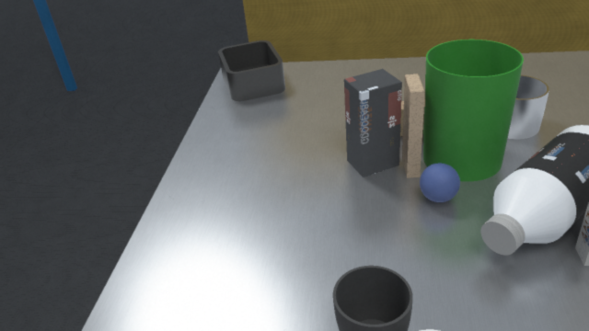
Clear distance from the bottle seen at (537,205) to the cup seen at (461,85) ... 3.3 centimeters
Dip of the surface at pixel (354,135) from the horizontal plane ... 90 degrees
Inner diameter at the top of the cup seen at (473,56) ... 8.3 centimeters
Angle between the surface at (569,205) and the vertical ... 29 degrees
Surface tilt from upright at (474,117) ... 2 degrees
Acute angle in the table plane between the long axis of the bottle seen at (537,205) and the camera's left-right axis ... 42 degrees
